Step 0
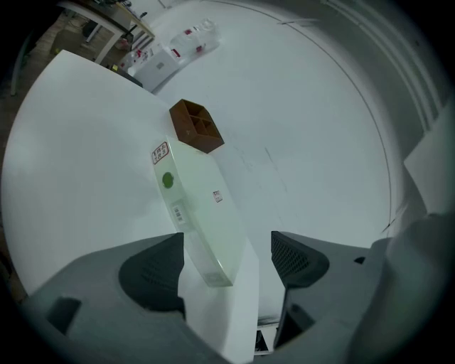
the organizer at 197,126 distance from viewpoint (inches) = 13.8
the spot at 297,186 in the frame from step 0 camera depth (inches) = 23.0
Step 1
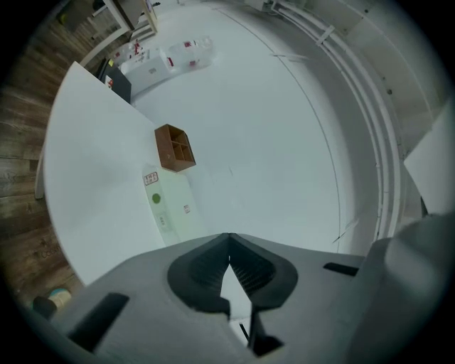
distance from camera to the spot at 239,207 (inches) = 30.8
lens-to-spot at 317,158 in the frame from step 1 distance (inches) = 31.9
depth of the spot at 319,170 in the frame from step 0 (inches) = 21.3
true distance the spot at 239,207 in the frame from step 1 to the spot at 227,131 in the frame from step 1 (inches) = 22.3
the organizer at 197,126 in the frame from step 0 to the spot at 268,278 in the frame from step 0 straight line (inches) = 46.4
